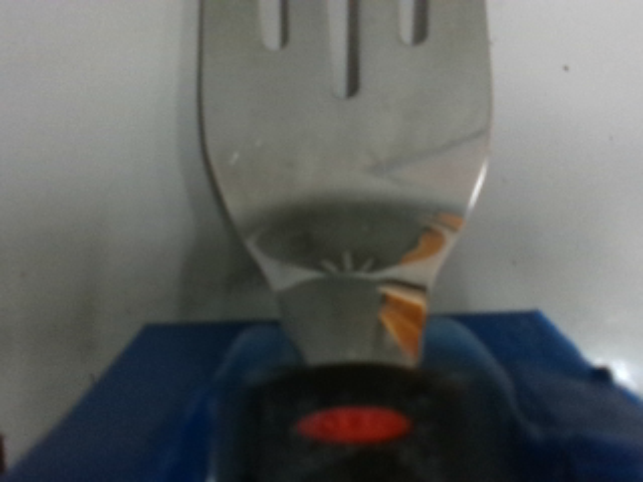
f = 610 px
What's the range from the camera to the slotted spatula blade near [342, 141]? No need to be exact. Somewhere near 0.09 m.
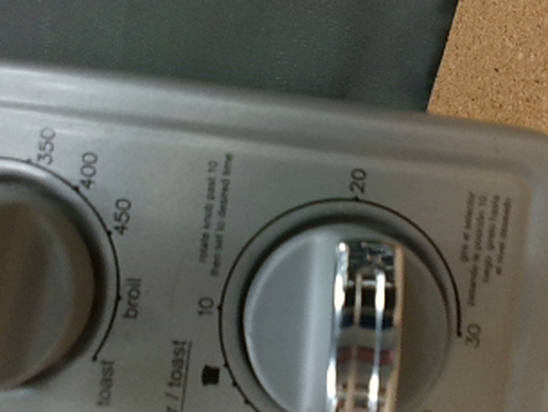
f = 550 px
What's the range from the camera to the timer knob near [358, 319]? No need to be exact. Somewhere near 0.08 m.
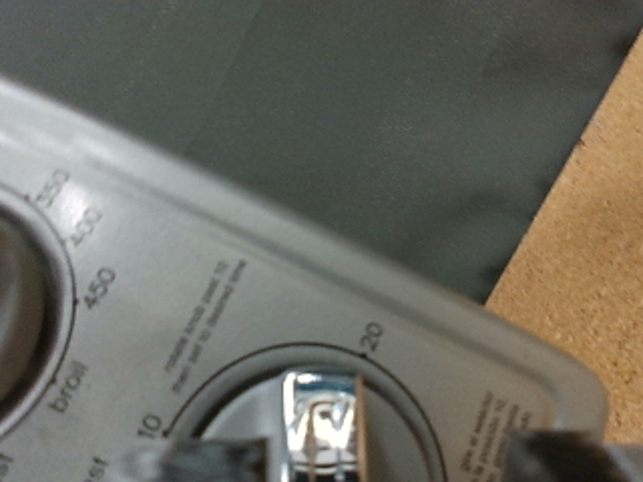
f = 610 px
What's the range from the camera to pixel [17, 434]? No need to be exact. Somewhere near 0.09 m.
